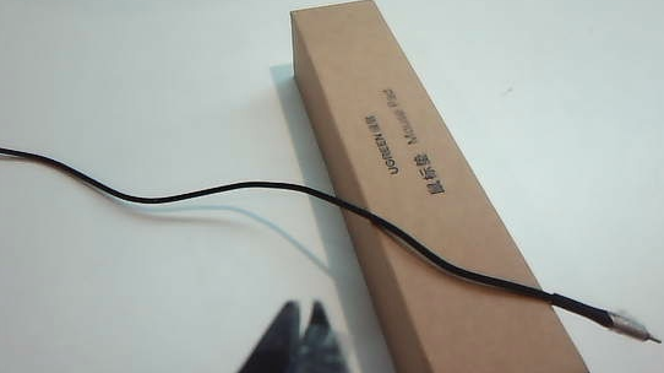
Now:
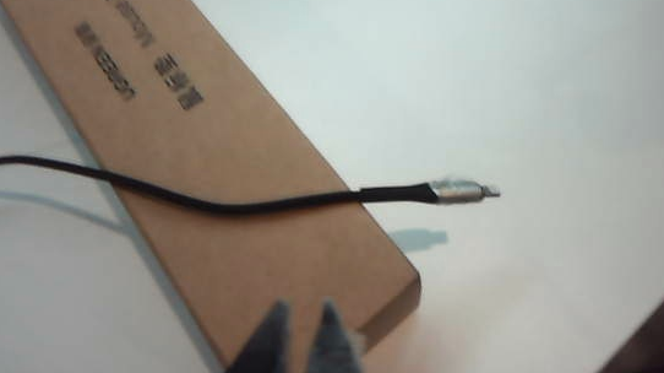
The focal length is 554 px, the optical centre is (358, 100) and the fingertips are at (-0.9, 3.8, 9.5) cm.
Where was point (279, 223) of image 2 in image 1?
[488, 294]
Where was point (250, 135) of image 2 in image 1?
[474, 226]
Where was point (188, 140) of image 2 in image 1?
[429, 214]
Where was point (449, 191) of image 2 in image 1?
[622, 323]
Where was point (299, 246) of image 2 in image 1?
[500, 316]
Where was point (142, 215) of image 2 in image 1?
[390, 252]
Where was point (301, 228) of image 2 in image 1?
[503, 304]
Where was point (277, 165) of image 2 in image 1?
[490, 253]
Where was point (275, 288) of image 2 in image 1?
[477, 339]
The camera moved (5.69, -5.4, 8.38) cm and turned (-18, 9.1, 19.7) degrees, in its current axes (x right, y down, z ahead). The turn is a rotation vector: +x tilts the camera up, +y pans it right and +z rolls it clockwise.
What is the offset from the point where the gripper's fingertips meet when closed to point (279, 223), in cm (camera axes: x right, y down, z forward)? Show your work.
Same point in image 1: (488, 294)
Lens distortion: small
Corrected for the turn = (488, 294) rotated by (18, -9.1, -19.7) degrees = (420, 77)
Shift in y = 77 - 223 = -146 px
Pixels from centre = 77 - 100 = -23 px
Depth = (focal length * move down - pixels from centre * move ahead) / shift = (554 * (-5.4) - (-23) * 8.38) / (-146) = (-2991.6 - (-192.74)) / (-146) = -2798.86 / (-146) = 19.2 cm
Right of the camera = (x - centre x) * depth / focal length = (279 - 358) * 19.2 / 554 = -2.7 cm
Down from the camera = (y - centre y) * depth / focal length = (223 - 100) * 19.2 / 554 = 4.3 cm
Offset = (right, down, depth) - fingertips = (-2.7, 4.3, 19.2) - (-0.9, 3.8, 9.5) = (-1.8, 0.5, 9.7) cm
Between the fingers? no
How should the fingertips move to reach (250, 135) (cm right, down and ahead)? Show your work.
Same point in image 1: (474, 226)
Lens distortion: small
Corrected for the turn = (474, 226) rotated by (18, -9.1, -19.7) degrees = (389, 22)
Shift in x = 389 - 250 = 139 px
Pixels from centre = 389 - 358 = 31 px
Depth = (focal length * move right - pixels from centre * move ahead) / shift = (554 * 5.69 - 31 * 8.38) / 139 = (3152.26 - 259.78) / 139 = 2892.48 / 139 = 20.8 cm
Right of the camera = (x - centre x) * depth / focal length = (250 - 358) * 20.8 / 554 = -4.1 cm
Down from the camera = (y - centre y) * depth / focal length = (135 - 100) * 20.8 / 554 = 1.3 cm
Offset = (right, down, depth) - fingertips = (-4.1, 1.3, 20.8) - (-0.9, 3.8, 9.5) = (-3.2, -2.5, 11.3) cm
Between the fingers? no
